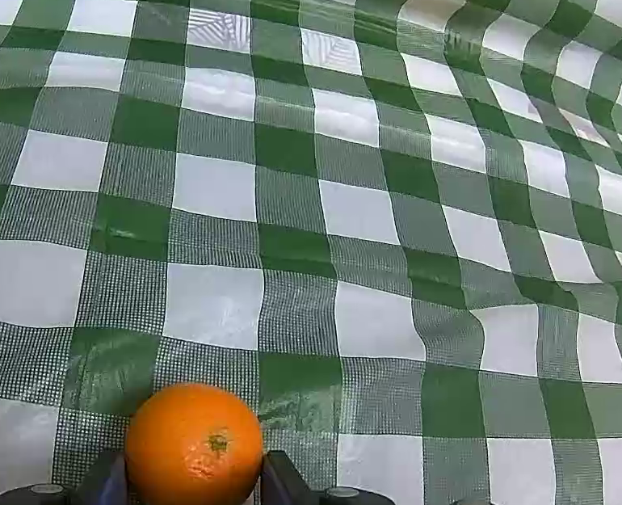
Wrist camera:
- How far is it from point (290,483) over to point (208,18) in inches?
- Approximately 10.3 inches.
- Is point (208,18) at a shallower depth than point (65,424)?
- Nope.
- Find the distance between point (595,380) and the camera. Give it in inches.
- It's about 9.6 inches away.
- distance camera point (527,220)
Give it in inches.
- Depth: 11.7 inches.
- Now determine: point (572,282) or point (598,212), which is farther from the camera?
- Point (598,212) is farther.
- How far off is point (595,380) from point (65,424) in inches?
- approx 8.6 inches
